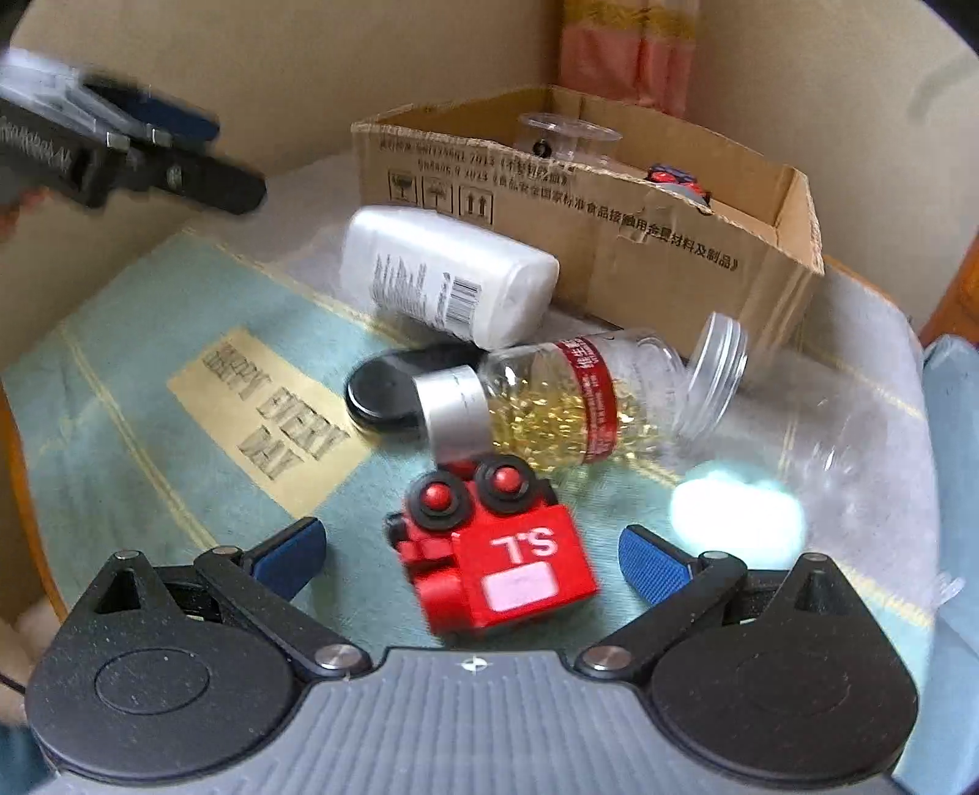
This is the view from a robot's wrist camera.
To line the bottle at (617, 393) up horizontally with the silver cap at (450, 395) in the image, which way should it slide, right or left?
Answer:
left
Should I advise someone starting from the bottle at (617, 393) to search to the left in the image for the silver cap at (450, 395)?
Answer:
yes
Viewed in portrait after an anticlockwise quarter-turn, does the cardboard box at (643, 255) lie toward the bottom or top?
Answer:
top
